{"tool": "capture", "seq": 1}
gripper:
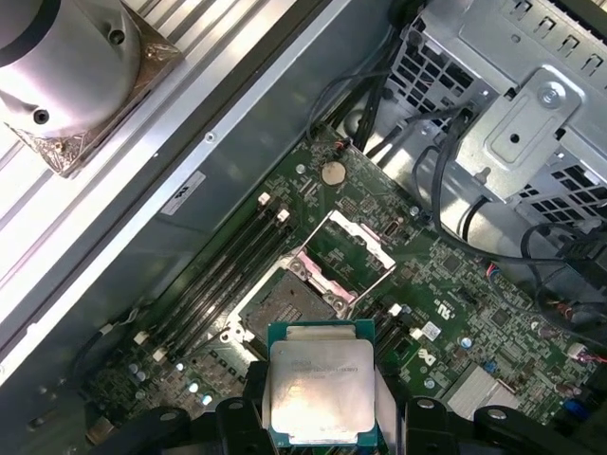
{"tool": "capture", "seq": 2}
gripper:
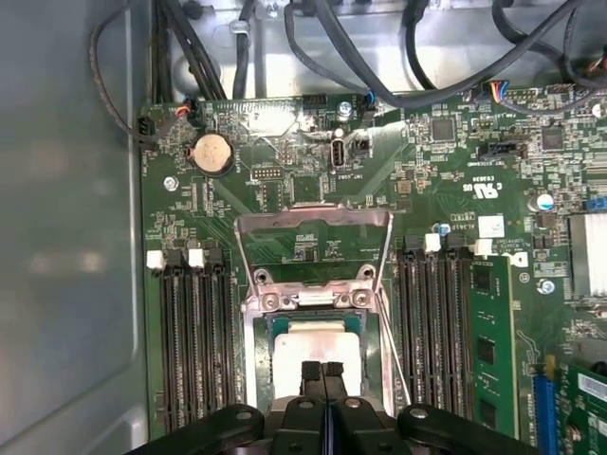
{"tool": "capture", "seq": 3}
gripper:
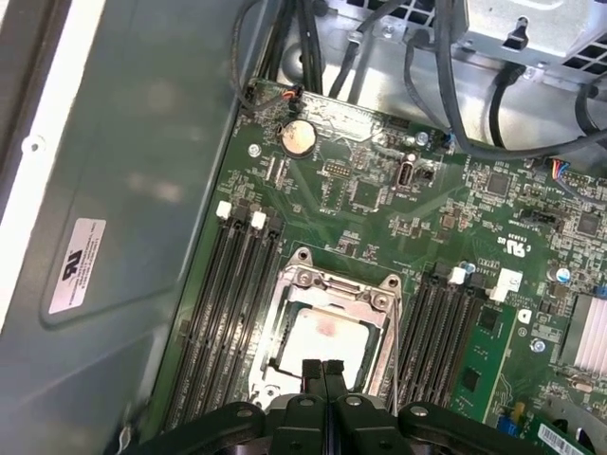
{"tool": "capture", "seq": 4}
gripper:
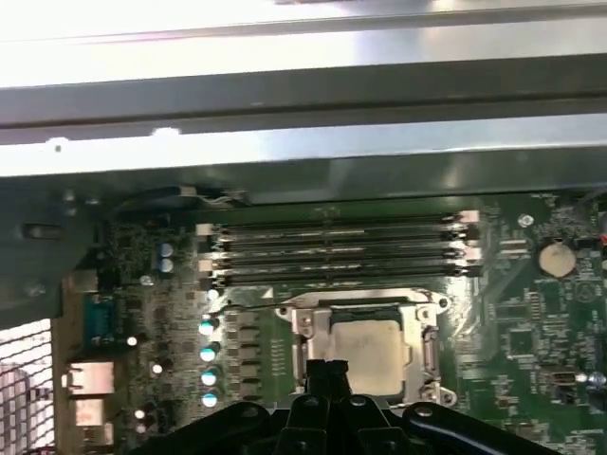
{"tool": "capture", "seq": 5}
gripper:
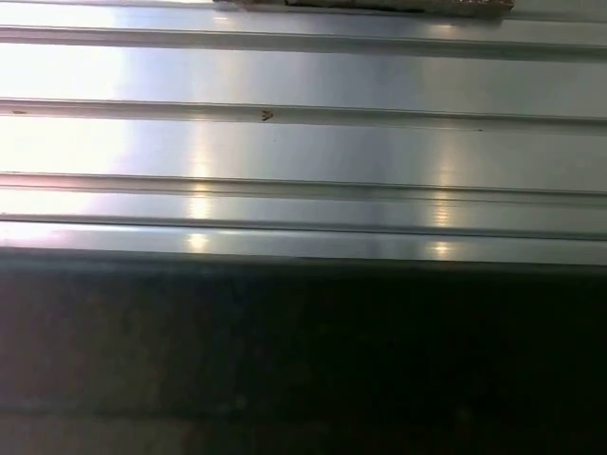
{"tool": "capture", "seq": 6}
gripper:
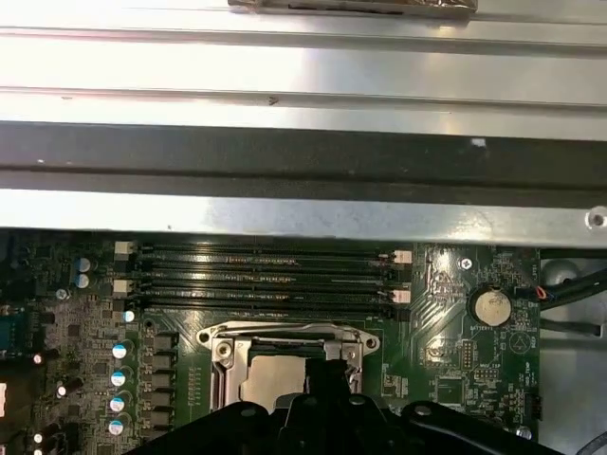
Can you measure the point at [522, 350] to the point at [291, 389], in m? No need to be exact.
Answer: ~0.13 m
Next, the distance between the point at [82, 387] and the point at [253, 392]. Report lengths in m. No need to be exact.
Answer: ~0.10 m
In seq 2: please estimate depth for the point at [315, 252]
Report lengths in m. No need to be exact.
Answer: ~0.20 m
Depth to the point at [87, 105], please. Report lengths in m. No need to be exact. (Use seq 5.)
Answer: ~0.20 m
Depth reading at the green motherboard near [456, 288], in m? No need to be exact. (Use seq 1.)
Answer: ~0.31 m
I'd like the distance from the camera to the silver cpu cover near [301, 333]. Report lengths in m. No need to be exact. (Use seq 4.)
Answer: ~0.22 m
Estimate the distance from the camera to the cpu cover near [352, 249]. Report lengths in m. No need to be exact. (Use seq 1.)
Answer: ~0.31 m
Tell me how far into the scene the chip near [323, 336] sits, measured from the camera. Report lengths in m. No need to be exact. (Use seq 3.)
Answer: ~0.22 m
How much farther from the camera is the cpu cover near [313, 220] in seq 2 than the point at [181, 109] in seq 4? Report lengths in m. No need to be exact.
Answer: 0.12 m
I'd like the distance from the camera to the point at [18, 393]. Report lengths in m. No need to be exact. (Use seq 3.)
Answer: ~0.11 m
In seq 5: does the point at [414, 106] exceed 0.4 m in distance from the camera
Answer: no
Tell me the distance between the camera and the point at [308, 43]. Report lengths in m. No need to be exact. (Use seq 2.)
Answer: ~0.22 m
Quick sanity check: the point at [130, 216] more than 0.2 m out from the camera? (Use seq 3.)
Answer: no
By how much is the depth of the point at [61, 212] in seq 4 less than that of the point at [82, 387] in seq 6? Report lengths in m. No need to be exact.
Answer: 0.05 m
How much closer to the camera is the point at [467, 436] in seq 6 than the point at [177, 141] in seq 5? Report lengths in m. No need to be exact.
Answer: 0.11 m
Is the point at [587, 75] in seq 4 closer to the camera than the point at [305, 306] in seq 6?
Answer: yes
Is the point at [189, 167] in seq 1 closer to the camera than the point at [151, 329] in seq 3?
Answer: yes
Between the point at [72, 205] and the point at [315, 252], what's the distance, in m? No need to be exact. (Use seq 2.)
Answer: ~0.11 m
